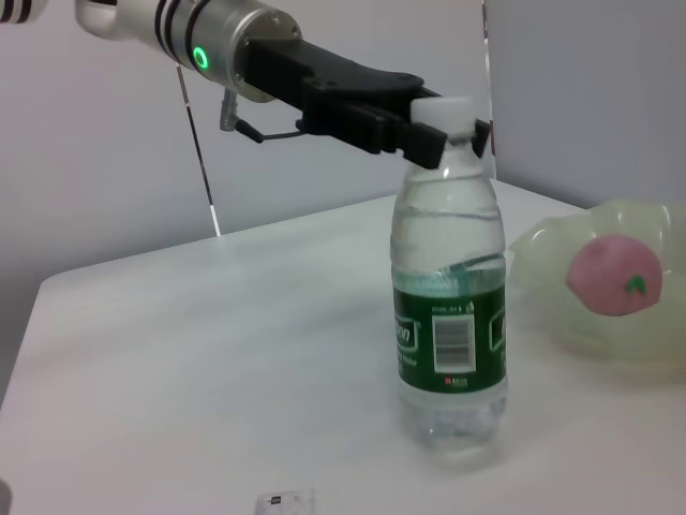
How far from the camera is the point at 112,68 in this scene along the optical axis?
2.489 feet

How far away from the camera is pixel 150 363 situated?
0.53 meters

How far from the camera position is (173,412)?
1.500ft

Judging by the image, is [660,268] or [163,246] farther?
[163,246]

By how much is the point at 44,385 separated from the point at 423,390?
33.3 cm

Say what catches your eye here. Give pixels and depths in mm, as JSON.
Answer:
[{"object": "peach", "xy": [611, 275], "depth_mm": 471}]

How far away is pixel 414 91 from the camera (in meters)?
0.33

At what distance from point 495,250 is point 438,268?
0.03m

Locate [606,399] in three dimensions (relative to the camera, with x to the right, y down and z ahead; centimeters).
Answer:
(15.6, 8.6, 40.0)

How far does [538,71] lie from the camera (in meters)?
0.78

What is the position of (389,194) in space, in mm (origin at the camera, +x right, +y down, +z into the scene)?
(56, -91, 917)

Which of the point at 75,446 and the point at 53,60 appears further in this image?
the point at 53,60

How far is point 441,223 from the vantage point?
1.064 ft

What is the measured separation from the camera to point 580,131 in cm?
73.0

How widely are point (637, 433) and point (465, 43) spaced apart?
63.3 cm

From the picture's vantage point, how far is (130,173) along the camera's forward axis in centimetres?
80.3

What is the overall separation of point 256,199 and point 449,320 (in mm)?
570

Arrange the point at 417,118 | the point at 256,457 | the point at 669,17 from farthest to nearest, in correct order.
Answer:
1. the point at 669,17
2. the point at 256,457
3. the point at 417,118
